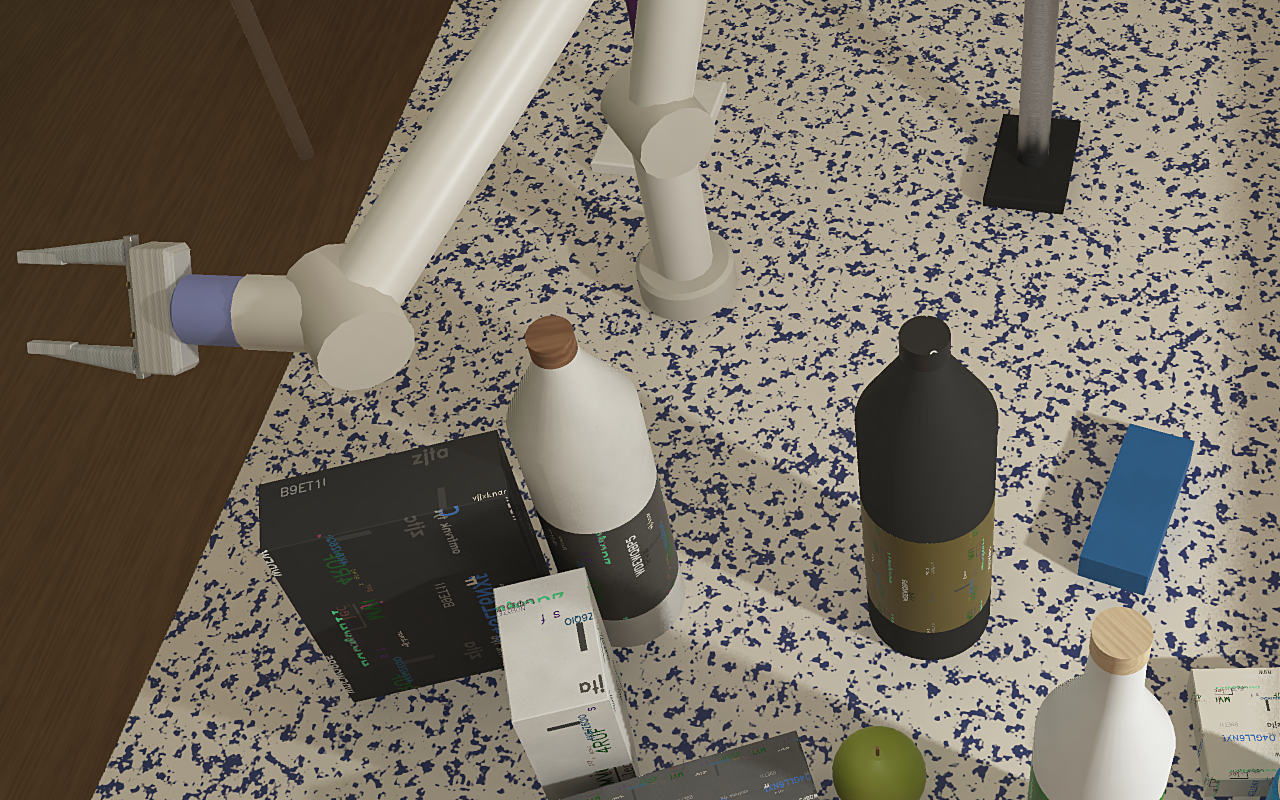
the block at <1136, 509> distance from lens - 115.9cm
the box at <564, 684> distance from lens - 99.6cm
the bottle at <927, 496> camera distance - 97.6cm
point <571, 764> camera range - 104.3cm
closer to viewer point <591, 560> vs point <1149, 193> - Point <591, 560>
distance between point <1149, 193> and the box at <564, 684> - 71.9cm
